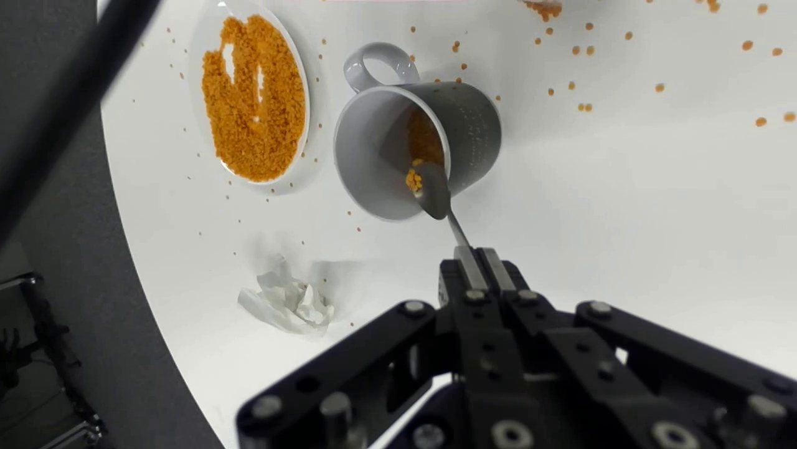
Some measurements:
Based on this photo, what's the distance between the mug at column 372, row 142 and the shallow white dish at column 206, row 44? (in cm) Estimated: 27.3 centimetres.
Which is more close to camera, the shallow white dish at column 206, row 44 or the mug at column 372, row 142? The nearer one is the mug.
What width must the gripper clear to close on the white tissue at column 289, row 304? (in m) Somewhere near 0.064 metres.
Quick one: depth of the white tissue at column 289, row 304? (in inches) It's roughly 20.0 inches from the lens.
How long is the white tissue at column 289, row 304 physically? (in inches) My estimate is 3.7 inches.
